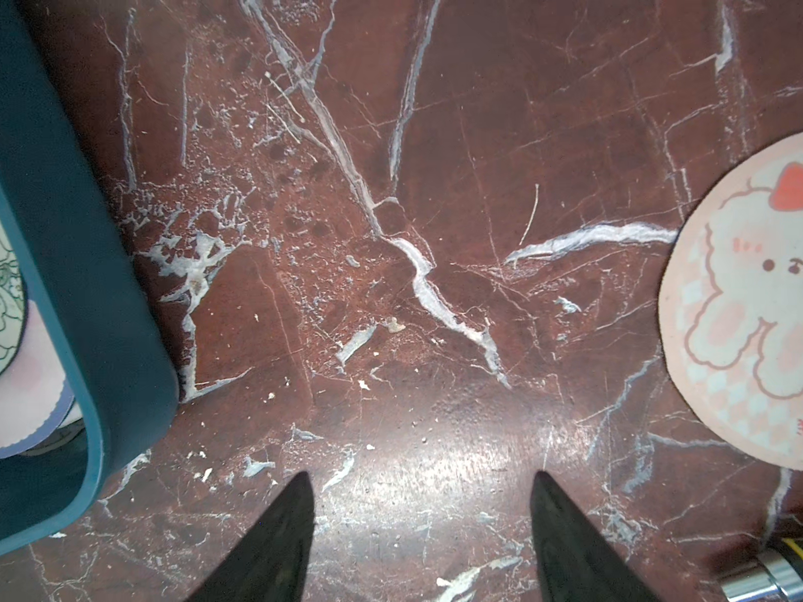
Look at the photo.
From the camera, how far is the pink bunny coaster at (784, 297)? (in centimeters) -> 18.9
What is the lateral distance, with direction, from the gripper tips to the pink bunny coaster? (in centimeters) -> right: 20.3
